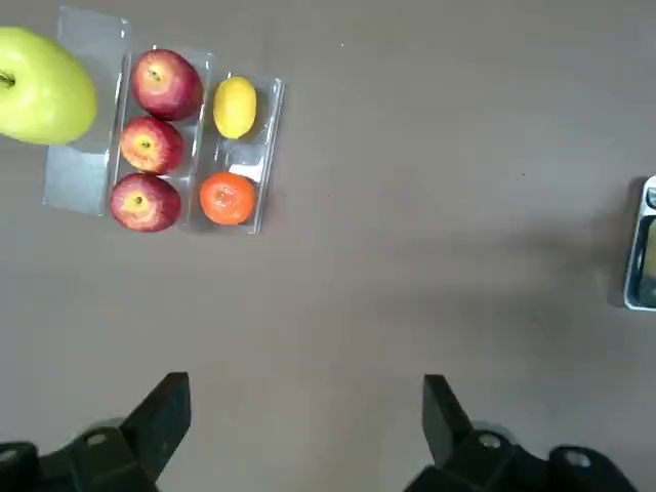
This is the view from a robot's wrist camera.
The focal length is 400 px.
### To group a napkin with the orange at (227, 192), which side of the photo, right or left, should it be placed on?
left

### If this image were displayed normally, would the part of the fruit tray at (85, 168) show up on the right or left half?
left

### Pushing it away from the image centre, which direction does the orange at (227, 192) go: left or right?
left

